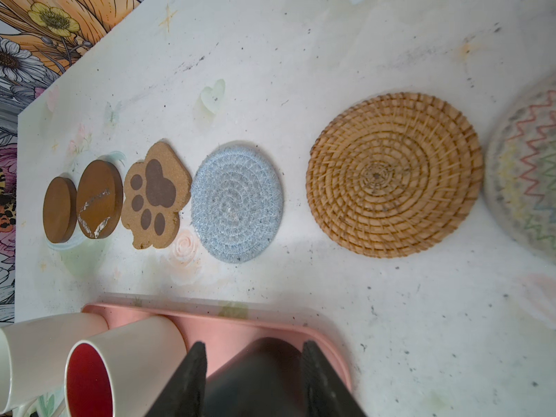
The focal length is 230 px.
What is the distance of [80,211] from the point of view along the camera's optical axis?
1.087 feet

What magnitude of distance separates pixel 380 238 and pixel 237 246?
0.12 m

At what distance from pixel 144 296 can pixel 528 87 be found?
37.3 cm

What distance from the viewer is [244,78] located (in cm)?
23.7

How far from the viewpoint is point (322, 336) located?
0.576 ft

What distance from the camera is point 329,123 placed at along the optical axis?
0.19 m

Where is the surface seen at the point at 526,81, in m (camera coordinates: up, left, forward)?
(0.068, -0.141, 0.154)

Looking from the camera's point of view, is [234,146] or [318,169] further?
[234,146]

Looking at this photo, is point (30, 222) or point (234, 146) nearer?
point (234, 146)

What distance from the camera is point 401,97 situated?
0.17 metres

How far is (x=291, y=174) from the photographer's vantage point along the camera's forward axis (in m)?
0.21

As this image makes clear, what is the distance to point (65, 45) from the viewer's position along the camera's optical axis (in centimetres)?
39.6

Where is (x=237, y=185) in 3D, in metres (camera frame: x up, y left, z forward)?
(0.020, 0.040, 0.221)

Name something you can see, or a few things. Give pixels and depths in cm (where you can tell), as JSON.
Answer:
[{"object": "pale woven round", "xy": [543, 173]}, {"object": "tan woven round", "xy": [394, 174], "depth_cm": 17.3}]

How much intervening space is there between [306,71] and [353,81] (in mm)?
42

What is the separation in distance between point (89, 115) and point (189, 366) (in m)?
0.45

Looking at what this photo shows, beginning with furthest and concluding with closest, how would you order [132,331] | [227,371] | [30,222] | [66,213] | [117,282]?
[30,222]
[66,213]
[117,282]
[132,331]
[227,371]

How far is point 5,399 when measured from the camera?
215 millimetres
